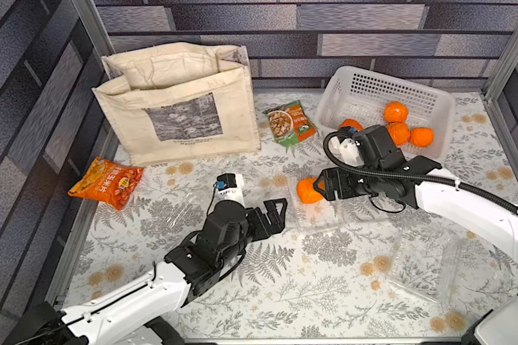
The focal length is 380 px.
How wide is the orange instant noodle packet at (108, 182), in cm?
13.7
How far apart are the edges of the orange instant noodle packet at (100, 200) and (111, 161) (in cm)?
10.6
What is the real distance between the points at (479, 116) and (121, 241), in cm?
106.2
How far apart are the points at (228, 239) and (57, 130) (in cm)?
56.1
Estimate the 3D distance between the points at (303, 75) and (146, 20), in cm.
49.2
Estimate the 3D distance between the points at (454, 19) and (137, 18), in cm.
89.1
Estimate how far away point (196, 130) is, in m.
1.005
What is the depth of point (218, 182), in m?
0.758
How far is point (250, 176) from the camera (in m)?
1.043
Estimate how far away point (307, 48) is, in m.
1.161
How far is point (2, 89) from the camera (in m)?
0.740
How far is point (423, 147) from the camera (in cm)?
107.0
